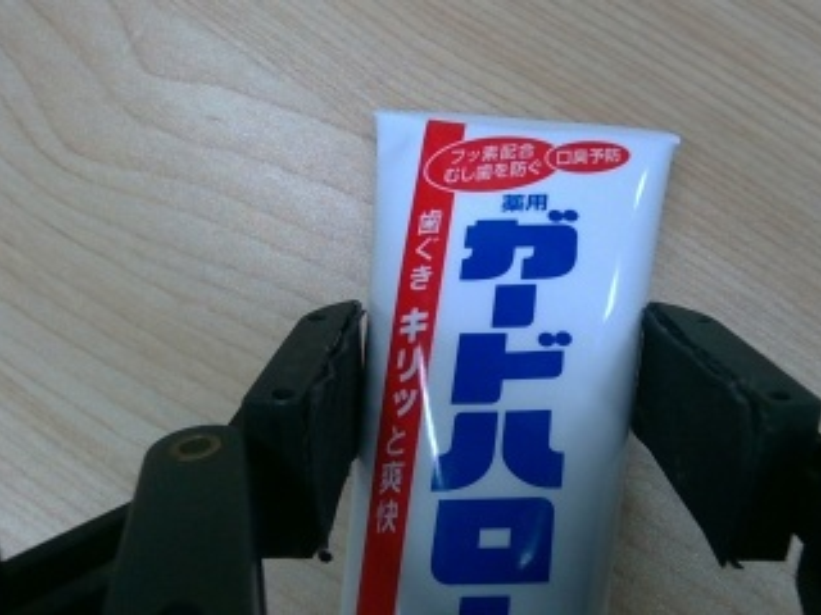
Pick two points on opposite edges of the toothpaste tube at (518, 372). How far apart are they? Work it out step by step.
True size ~ 4.1 cm
Edges: (370, 362), (633, 381)
Apparent size = sqrt((633 - 370)**2 + (381 - 362)**2) = 264 px
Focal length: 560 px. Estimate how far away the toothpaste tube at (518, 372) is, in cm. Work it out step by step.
Distance = focal length * true size / apparent size = 560 * 4.1 / 264 = 8.7 cm
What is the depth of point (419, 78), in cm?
12.5
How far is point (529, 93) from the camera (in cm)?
12.4
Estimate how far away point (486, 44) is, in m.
0.12
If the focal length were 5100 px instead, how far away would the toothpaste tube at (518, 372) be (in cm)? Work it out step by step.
Distance = focal length * true size / apparent size = 5100 * 4.1 / 264 = 79.2 cm
